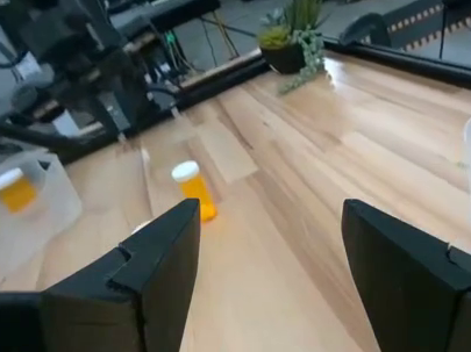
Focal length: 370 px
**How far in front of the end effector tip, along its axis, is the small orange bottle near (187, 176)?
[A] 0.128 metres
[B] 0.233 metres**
B

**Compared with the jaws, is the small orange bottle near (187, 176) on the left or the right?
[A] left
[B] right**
A

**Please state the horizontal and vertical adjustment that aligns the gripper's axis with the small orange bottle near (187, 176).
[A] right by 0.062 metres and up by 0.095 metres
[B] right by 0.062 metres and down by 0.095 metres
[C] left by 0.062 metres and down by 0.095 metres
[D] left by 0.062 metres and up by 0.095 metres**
C

